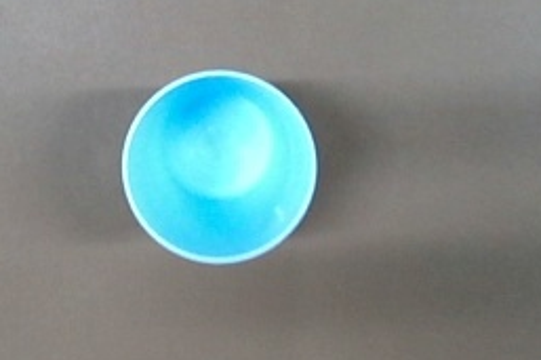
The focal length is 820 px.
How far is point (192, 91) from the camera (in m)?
0.37
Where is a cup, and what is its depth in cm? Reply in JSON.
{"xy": [222, 169], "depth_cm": 40.4}
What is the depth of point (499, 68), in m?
0.39
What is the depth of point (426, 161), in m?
0.40
